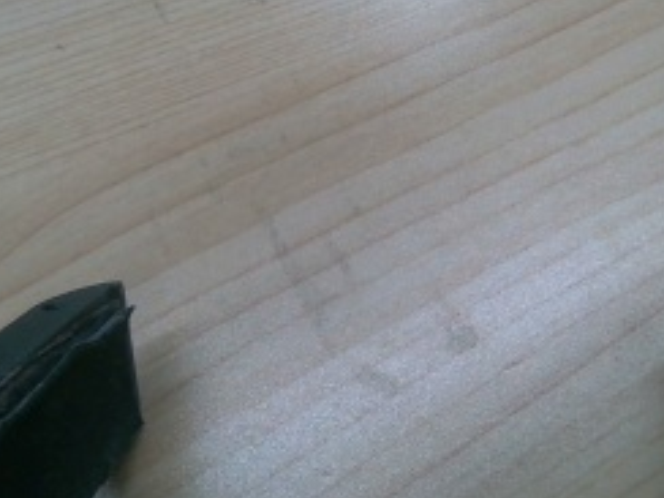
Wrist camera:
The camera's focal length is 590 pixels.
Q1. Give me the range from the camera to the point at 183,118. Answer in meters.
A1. Somewhere near 0.125 m.

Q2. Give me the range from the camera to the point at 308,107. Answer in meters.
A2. Somewhere near 0.125 m.

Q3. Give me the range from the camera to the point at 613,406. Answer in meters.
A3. Somewhere near 0.094 m.

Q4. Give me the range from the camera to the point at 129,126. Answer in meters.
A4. Somewhere near 0.125 m.

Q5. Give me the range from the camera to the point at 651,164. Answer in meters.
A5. Somewhere near 0.115 m.

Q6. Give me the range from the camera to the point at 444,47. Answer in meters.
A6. Somewhere near 0.132 m.

